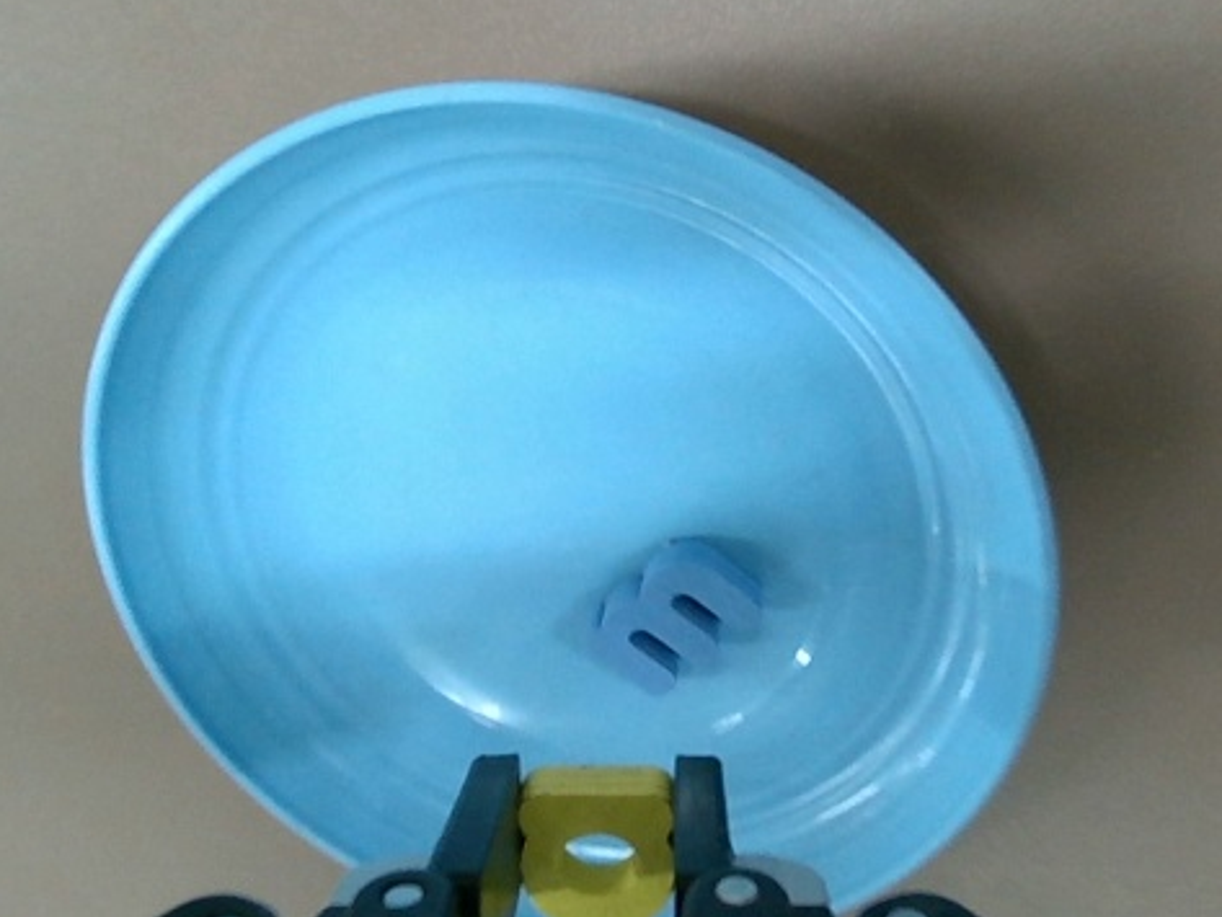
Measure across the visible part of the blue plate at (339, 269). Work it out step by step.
Actual size ~ 18.8 cm
Edge pixels: (83, 444), (1054, 528)
Size in the image = sqrt((1054 - 83)**2 + (528 - 444)**2) = 975 px
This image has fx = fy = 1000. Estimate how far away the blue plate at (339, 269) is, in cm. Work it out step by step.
Depth = focal length * actual size / size in the image = 1000 * 18.8 / 975 = 19.3 cm
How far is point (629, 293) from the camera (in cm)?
19.2
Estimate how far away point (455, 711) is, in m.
0.243
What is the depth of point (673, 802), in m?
0.145
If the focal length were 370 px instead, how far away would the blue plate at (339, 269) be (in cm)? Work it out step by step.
Depth = focal length * actual size / size in the image = 370 * 18.8 / 975 = 7.1 cm
